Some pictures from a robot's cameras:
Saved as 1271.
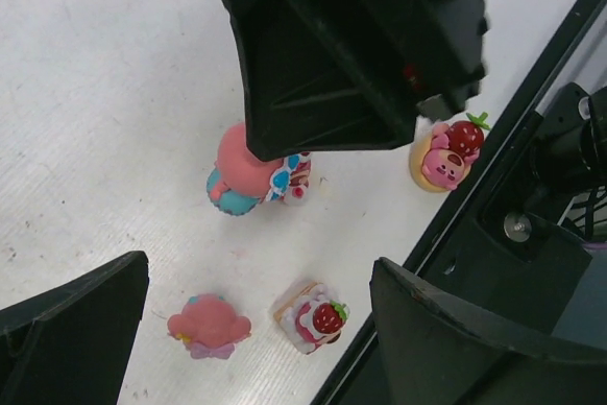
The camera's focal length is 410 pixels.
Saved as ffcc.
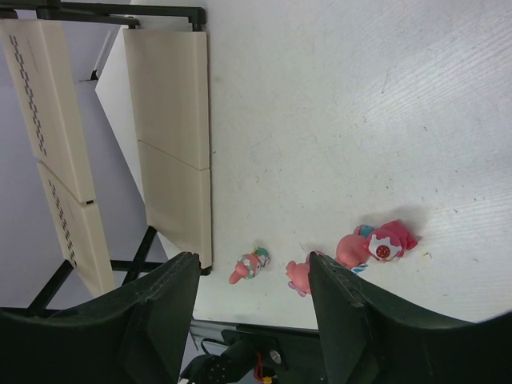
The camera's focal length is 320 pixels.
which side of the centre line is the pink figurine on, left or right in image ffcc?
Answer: right
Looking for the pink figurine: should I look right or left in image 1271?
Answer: left
